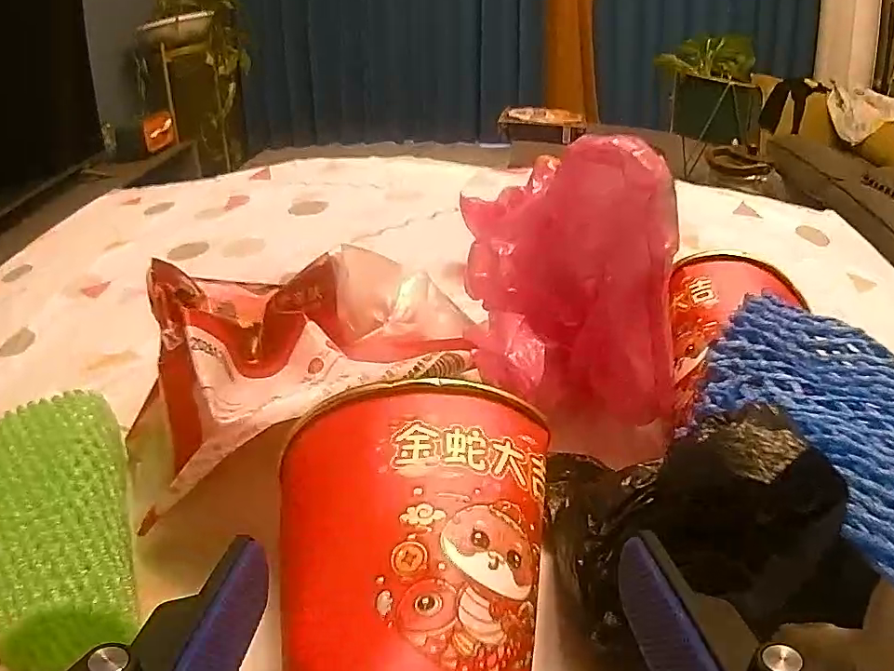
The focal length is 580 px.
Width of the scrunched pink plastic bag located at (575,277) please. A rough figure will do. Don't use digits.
seven centimetres
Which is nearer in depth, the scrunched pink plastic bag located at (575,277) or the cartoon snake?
the cartoon snake
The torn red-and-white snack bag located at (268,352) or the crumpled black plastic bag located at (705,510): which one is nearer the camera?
the crumpled black plastic bag
